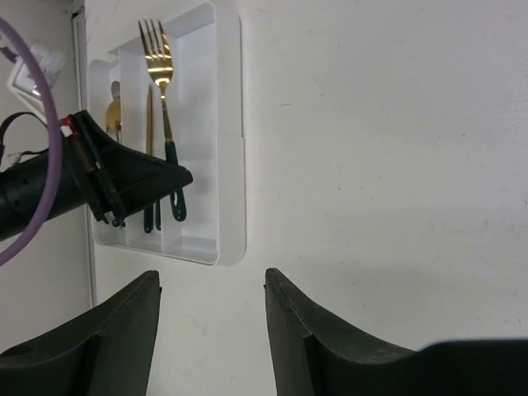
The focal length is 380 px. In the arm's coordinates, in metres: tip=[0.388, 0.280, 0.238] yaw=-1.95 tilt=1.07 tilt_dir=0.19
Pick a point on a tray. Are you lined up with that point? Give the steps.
Tray: pixel (203, 91)
Where the gripper would land if it went straight down: (403, 242)
Offset right in the image: about -0.217 m
Offset up in the image: about 0.163 m
Image right, in the arm's axes = (cos(yaw), sin(yaw)) = (cos(-1.95), sin(-1.95)) = (-0.370, -0.929)
Image up, in the arm's axes = (-sin(yaw), cos(yaw)) = (0.929, -0.370)
Move = offset right * image right + offset up * image up = -0.217 * (-0.370, -0.929) + 0.163 * (0.929, -0.370) = (0.232, 0.141) m
New position = tip + move = (0.388, 0.280) + (0.232, 0.141) = (0.620, 0.421) m
Length of the move = sqrt(0.232^2 + 0.141^2) = 0.271 m
Lined up (within 0.02 m)? 0.271 >= 0.02, so no
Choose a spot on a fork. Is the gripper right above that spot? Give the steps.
Fork: pixel (157, 49)
Where the gripper would land if it went straight down: (403, 242)
Offset right in the image: about -0.236 m
Offset up in the image: about 0.203 m
Image right, in the arm's axes = (cos(yaw), sin(yaw)) = (cos(-1.95), sin(-1.95)) = (-0.370, -0.929)
Image up, in the arm's axes = (-sin(yaw), cos(yaw)) = (0.929, -0.370)
Move = offset right * image right + offset up * image up = -0.236 * (-0.370, -0.929) + 0.203 * (0.929, -0.370) = (0.276, 0.144) m
New position = tip + move = (0.388, 0.280) + (0.276, 0.144) = (0.664, 0.424) m
Length of the move = sqrt(0.276^2 + 0.144^2) = 0.311 m
Lined up (within 0.02 m)? 0.311 >= 0.02, so no
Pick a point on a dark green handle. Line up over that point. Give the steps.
Dark green handle: pixel (178, 201)
Where the gripper would land if it went straight down: (403, 242)
Offset right in the image: about -0.217 m
Offset up in the image: about 0.037 m
Image right, in the arm's axes = (cos(yaw), sin(yaw)) = (cos(-1.95), sin(-1.95)) = (-0.370, -0.929)
Image up, in the arm's axes = (-sin(yaw), cos(yaw)) = (0.929, -0.370)
Move = offset right * image right + offset up * image up = -0.217 * (-0.370, -0.929) + 0.037 * (0.929, -0.370) = (0.115, 0.188) m
New position = tip + move = (0.388, 0.280) + (0.115, 0.188) = (0.503, 0.468) m
Length of the move = sqrt(0.115^2 + 0.188^2) = 0.220 m
Lined up already (within 0.02 m)? 0.220 >= 0.02, so no
